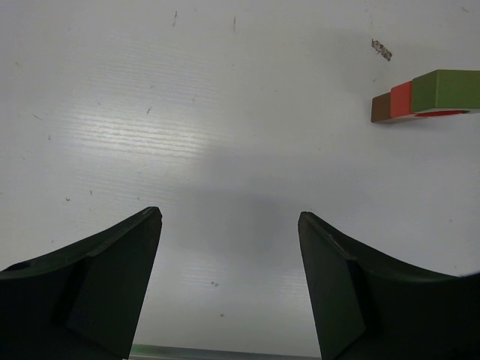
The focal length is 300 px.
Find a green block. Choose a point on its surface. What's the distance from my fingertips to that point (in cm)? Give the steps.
Where the fingertips would meet: at (227, 215), depth ≈ 14.9 cm
Green block: at (442, 89), depth ≈ 22.9 cm
Ahead = object depth - fingertip depth = 22.9 - 14.9 = 8.0 cm
Right of the fingertips ≈ 16.6 cm
Down from the fingertips ≈ -9.0 cm
Total distance = √(ahead² + right² + down²) = √(8.0² + 16.6² + (-9.0)²) = 20.5 cm
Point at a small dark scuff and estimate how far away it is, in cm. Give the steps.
Location: (377, 45)
Opposite edges: (372, 40), (390, 59)
Size in the image = √((390 - 372)² + (59 - 40)²) = 26 px
Physical size ≈ 3.1 cm
Distance = focal length · physical size / size in the image = 300 · 3.1 / 26 = 35.8 cm
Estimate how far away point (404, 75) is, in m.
0.349
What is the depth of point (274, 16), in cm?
32.8
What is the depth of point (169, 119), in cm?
32.6
